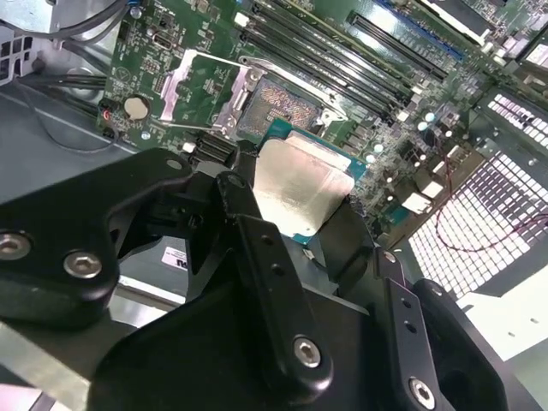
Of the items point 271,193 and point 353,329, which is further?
point 271,193

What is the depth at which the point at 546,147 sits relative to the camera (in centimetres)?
23.2

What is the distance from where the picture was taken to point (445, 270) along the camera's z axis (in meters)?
0.274

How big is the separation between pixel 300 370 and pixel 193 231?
61 millimetres

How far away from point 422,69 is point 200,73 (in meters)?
0.178

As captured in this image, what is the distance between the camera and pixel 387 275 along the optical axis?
10.6 centimetres

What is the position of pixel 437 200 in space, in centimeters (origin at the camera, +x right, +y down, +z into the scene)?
(15.3, -0.3, 31.2)

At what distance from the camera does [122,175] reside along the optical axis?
0.086 m

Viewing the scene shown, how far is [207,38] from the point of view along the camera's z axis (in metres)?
0.264

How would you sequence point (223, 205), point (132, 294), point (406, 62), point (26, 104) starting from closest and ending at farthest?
point (223, 205) < point (132, 294) < point (406, 62) < point (26, 104)

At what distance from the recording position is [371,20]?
253mm

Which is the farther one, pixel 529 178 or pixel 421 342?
pixel 529 178

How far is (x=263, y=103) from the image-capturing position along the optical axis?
288 millimetres

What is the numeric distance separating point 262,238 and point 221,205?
2.0 centimetres

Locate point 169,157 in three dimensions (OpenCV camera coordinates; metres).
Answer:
(-0.031, -0.014, 0.104)

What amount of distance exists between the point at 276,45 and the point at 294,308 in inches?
9.61

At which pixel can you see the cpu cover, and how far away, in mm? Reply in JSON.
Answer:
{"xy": [190, 86], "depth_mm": 286}

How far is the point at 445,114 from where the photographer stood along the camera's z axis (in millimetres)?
295
